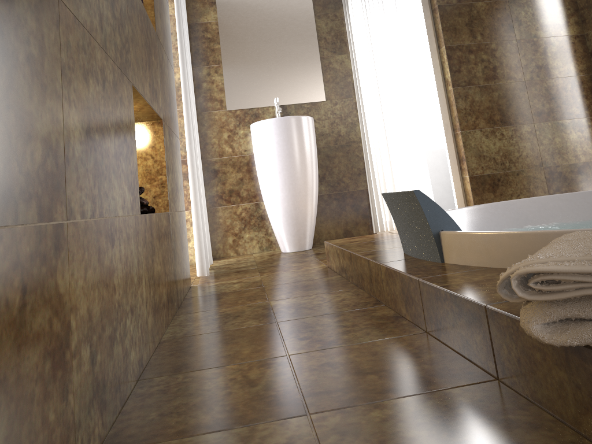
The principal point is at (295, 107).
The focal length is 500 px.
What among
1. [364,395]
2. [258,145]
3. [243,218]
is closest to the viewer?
[364,395]

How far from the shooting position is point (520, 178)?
396 centimetres

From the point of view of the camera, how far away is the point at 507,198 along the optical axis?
3.92m

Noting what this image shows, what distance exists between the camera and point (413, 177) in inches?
151

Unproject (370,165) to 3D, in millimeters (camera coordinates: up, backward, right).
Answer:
(-444, -3786, 567)

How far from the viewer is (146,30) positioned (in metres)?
1.75

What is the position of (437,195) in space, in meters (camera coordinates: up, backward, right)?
(-1.15, -6.50, 1.84)

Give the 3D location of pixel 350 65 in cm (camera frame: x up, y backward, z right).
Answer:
(33, -398, 43)

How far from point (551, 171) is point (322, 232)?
1.92 metres

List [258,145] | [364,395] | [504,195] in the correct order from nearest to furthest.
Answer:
[364,395], [258,145], [504,195]

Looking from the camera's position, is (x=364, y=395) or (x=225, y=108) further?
(x=225, y=108)

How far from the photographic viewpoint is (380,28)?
4035 mm

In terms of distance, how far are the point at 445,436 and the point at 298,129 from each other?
2722 millimetres

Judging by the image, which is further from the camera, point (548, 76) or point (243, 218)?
point (548, 76)

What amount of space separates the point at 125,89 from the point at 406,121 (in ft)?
9.63

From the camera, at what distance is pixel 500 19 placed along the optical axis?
166 inches

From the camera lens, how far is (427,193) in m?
3.79

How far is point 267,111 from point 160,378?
9.17ft

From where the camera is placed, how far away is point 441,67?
4.20m

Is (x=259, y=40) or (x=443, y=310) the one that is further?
(x=259, y=40)

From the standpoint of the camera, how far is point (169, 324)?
1623 mm

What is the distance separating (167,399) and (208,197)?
107 inches

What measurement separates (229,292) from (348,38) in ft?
7.92
